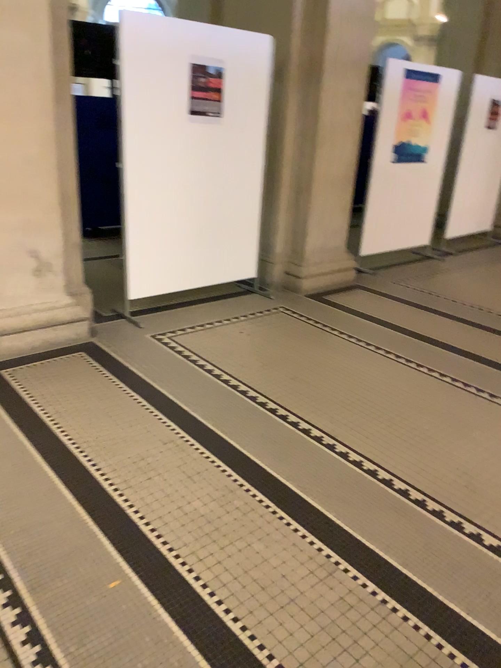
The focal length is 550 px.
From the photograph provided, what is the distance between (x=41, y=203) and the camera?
10.5 ft

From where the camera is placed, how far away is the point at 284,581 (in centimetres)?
181

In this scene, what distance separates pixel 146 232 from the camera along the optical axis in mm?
3926

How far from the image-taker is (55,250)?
333cm

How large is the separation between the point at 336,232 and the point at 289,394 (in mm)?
2247

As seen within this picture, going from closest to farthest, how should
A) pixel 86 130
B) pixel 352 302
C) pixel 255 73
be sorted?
pixel 86 130, pixel 255 73, pixel 352 302

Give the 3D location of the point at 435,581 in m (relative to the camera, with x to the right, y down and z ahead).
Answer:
(0.62, 0.85, 1.85)

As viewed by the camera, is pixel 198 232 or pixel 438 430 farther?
pixel 198 232

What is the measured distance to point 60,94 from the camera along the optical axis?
303cm

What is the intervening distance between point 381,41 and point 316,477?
3755 millimetres

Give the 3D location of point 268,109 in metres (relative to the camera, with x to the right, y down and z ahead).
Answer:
(0.15, -1.71, 4.37)

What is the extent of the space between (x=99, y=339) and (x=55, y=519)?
169cm

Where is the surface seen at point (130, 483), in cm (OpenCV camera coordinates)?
(-48, 63, 224)

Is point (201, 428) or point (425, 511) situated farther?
point (201, 428)

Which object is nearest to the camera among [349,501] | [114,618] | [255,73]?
[114,618]

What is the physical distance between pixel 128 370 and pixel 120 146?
1.46 m

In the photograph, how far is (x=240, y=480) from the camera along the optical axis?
2.31m

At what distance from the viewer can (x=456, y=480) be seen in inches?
94.9

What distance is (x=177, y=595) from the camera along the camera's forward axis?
173cm

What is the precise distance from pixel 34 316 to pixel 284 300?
2000mm

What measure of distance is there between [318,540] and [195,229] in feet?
8.84

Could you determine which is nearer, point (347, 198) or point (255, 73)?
point (255, 73)

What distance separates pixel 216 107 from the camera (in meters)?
3.86
